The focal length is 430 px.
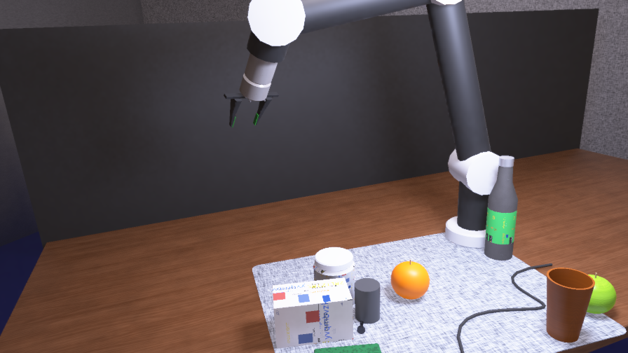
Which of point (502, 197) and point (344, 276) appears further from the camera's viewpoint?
point (502, 197)

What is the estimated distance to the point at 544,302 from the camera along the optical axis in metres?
0.810

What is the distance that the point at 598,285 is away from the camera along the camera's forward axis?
2.460 ft

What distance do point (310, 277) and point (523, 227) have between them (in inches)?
23.22

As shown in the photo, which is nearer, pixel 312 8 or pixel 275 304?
pixel 275 304

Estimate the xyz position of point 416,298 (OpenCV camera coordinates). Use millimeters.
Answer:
(196, 232, 823)

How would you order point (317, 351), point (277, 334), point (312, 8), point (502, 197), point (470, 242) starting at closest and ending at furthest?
point (317, 351) < point (277, 334) < point (312, 8) < point (502, 197) < point (470, 242)

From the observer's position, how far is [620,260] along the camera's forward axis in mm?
945

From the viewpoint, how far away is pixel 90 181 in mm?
1182

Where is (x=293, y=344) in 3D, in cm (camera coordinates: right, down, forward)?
(-3.5, 28.4, 72.6)

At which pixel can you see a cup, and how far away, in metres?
[567, 302], 0.678 metres

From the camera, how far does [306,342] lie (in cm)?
72.8

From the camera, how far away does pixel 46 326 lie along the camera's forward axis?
82.0 centimetres

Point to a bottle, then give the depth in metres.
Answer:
[502,213], 0.934 metres

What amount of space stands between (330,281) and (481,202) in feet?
1.501

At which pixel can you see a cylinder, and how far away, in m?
(367, 300), 0.761 m

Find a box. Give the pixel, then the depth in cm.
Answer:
[312,312], 71.2 cm

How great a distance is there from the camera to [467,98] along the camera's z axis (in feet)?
3.075

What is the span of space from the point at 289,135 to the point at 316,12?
60.4 cm

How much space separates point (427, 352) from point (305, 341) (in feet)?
0.657

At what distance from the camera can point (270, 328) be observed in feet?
2.554
